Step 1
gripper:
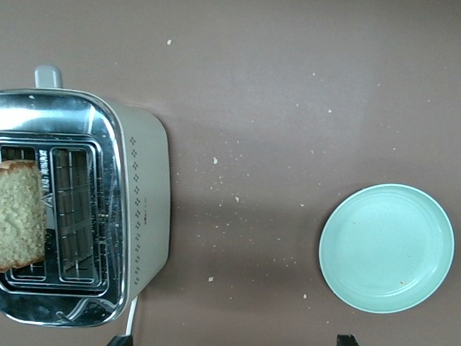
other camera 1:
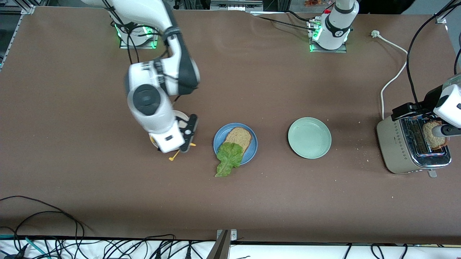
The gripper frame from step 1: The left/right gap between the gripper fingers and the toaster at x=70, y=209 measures 186 millimetres to the left.
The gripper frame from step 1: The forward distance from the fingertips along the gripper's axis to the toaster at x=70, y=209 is 196 millimetres.
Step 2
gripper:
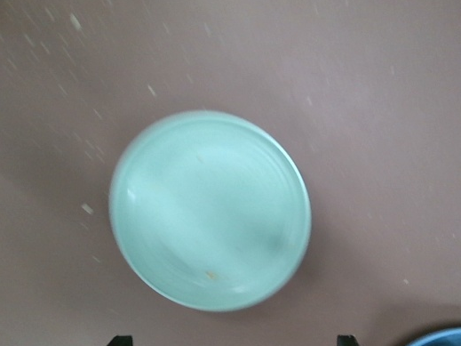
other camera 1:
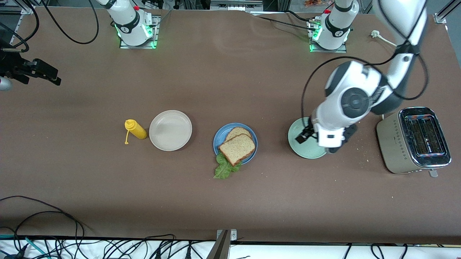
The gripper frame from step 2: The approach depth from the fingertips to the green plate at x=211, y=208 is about 201 millimetres.
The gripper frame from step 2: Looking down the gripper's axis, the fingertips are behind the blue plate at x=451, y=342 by 190 millimetres.
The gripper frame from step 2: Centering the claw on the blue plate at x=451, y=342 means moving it 214 millimetres to the right and 92 millimetres down.
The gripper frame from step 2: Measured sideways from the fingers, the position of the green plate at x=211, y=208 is 39 millimetres to the left.
